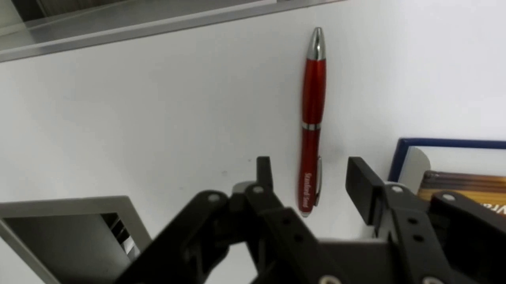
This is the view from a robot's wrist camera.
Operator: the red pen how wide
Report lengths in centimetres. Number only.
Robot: 1.1
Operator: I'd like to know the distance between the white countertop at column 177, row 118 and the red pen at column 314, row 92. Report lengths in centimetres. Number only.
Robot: 8.9
